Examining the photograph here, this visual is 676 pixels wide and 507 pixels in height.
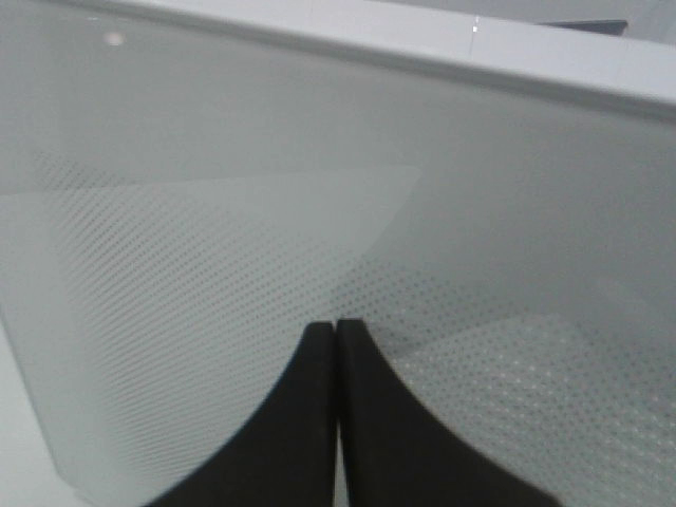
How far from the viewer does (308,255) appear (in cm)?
12.7

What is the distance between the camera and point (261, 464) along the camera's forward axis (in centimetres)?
6.8

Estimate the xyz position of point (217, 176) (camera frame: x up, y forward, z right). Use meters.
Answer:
(0.013, 0.130, -0.030)

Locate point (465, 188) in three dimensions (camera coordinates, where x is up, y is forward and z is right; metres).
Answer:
(0.008, 0.104, 0.026)

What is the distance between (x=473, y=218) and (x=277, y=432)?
56 mm

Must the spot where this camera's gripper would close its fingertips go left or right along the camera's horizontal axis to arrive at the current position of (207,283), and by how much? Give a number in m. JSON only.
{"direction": "left", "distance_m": 0.036}

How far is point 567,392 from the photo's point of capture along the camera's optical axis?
110 mm

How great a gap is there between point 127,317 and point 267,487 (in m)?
0.126

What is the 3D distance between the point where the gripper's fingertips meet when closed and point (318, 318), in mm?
16

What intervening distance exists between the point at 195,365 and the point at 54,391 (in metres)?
0.096

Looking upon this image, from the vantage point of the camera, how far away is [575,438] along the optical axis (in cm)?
11.3

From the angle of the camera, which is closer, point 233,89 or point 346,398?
point 346,398

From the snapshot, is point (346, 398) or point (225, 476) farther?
point (346, 398)

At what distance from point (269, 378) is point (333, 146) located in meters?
0.075

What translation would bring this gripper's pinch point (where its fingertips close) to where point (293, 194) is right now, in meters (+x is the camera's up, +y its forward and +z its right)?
(0.040, 0.001, -0.010)

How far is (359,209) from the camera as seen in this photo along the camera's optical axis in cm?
11.6

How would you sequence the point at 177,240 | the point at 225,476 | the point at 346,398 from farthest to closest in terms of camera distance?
1. the point at 177,240
2. the point at 346,398
3. the point at 225,476

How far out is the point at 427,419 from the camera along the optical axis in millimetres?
78

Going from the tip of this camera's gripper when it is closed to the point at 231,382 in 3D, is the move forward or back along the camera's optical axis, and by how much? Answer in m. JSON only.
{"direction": "forward", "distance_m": 0.041}

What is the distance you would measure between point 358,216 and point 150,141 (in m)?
0.059

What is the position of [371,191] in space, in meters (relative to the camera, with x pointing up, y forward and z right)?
(0.008, 0.113, 0.008)

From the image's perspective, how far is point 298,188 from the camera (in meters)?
0.121

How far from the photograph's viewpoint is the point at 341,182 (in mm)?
115

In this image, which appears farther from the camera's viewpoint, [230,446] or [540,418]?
[540,418]

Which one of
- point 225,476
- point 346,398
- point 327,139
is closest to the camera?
point 225,476

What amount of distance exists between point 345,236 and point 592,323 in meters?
0.053

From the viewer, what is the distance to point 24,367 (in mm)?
223
